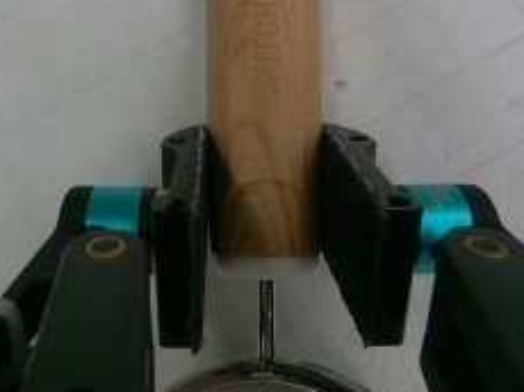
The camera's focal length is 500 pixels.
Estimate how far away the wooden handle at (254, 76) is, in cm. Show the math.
True size ≈ 2.0 cm
Opposite edges: (208, 76), (317, 76)
Size in pixels = 317 - 208 = 109 px
Distance = focal length × true size / size in pixels = 500 × 2.0 / 109 = 9.2 cm
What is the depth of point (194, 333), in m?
0.072
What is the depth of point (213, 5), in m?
0.093
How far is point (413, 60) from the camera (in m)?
0.110
